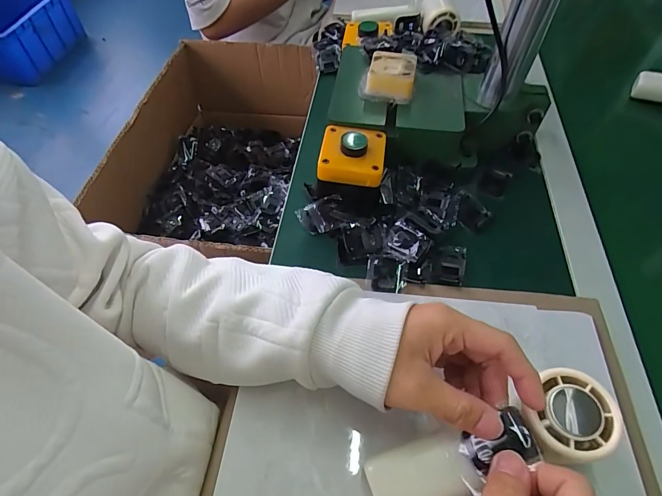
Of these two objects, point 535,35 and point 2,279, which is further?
point 535,35

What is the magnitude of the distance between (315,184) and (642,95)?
0.487 meters

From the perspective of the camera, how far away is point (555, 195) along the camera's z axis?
16.85 inches

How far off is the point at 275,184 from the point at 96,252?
0.381 m

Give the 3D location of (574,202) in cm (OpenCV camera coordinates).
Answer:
(27.7, -5.1, 42.3)

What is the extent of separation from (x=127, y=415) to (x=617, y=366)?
0.379m

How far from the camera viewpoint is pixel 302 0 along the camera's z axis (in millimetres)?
814

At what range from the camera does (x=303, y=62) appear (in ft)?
2.218

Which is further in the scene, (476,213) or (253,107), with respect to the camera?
(253,107)

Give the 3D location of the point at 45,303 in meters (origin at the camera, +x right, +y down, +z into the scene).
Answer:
(-0.144, 0.028, 0.188)

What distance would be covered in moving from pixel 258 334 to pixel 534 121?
40.2 cm

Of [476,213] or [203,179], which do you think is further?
[203,179]

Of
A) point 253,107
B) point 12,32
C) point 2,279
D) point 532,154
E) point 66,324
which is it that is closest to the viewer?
point 2,279

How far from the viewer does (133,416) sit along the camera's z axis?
0.228 metres

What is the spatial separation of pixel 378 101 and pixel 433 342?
30.2 centimetres

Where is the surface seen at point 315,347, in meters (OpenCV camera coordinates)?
(-0.010, 0.065, 0.241)

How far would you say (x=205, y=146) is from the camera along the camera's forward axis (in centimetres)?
71.8

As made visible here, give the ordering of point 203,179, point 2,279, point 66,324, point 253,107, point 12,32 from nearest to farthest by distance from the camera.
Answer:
1. point 2,279
2. point 66,324
3. point 203,179
4. point 253,107
5. point 12,32

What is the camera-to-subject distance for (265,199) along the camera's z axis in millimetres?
614

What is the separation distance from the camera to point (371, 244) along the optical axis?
37.7cm

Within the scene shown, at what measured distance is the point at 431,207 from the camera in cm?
40.1

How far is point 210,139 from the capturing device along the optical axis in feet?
2.404

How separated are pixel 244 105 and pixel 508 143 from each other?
1.788ft
